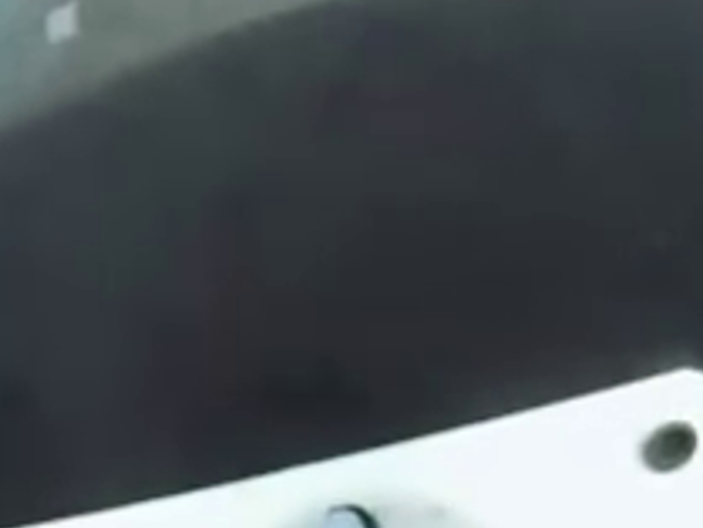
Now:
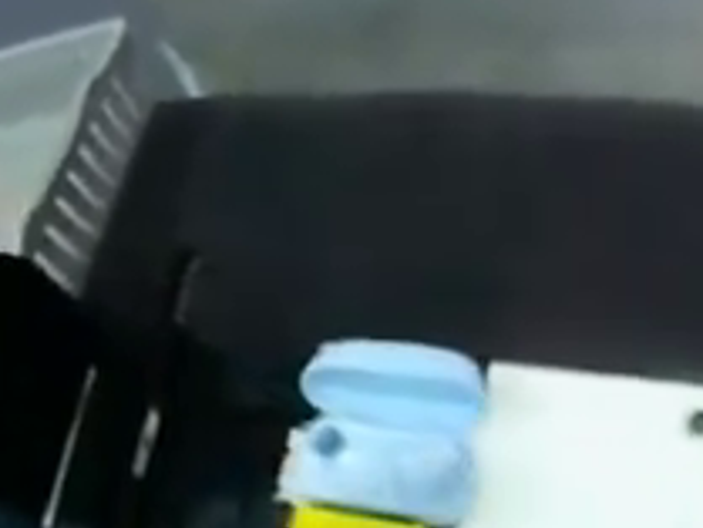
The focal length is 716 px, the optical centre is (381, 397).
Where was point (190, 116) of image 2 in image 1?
out of view
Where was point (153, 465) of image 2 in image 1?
moved
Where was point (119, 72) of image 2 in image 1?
out of view
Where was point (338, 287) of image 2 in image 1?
out of view
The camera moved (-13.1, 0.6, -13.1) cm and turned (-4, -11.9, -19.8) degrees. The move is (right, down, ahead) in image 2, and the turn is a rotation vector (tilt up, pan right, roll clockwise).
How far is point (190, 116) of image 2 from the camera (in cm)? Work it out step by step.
In image 1: out of view, so can't triangulate
Depth ≈ 46.6 cm
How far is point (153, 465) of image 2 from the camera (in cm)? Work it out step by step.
In image 1: it moved, so can't triangulate
Depth ≈ 20.9 cm
